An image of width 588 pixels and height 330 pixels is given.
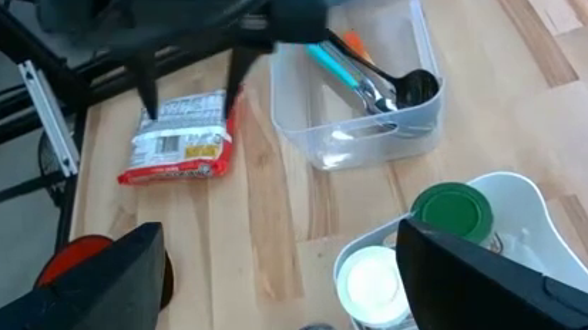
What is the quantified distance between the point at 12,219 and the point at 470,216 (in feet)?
6.766

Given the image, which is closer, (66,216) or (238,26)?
(238,26)

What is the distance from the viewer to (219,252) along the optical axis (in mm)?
442

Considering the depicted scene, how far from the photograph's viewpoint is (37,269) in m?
1.656

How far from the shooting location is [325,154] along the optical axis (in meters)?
0.434

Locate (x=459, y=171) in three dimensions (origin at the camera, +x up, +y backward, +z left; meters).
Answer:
(-0.005, -0.403, -0.137)

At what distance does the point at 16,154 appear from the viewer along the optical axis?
2.073m

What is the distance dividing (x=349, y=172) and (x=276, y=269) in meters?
0.111

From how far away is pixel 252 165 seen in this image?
480mm

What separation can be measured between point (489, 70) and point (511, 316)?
40.7 centimetres

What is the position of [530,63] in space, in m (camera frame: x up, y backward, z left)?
(0.090, -0.431, -0.207)

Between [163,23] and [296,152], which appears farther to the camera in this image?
[296,152]

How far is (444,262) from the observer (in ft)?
0.308

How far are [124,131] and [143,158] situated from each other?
107 millimetres

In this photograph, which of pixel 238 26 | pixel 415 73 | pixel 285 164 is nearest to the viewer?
pixel 238 26

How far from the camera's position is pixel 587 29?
0.429 metres

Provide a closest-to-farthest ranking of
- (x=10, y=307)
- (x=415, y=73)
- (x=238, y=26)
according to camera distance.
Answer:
1. (x=10, y=307)
2. (x=238, y=26)
3. (x=415, y=73)

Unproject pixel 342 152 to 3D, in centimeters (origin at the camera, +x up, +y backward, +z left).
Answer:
(1.1, -43.0, -4.3)

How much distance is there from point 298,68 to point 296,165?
0.412ft

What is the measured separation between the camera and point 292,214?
436 mm

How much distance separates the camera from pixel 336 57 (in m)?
0.482

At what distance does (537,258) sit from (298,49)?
0.326 metres

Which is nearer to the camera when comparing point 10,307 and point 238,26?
point 10,307
